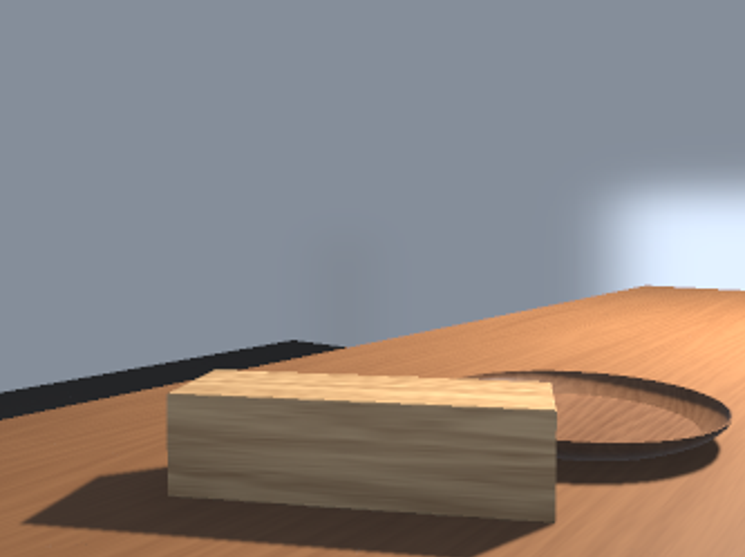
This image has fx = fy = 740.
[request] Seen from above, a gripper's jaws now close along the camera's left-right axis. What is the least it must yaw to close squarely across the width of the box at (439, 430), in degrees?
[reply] ~79 degrees.
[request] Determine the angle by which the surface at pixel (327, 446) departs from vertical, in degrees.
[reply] ~0 degrees.
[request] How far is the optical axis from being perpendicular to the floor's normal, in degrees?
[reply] ~4 degrees.
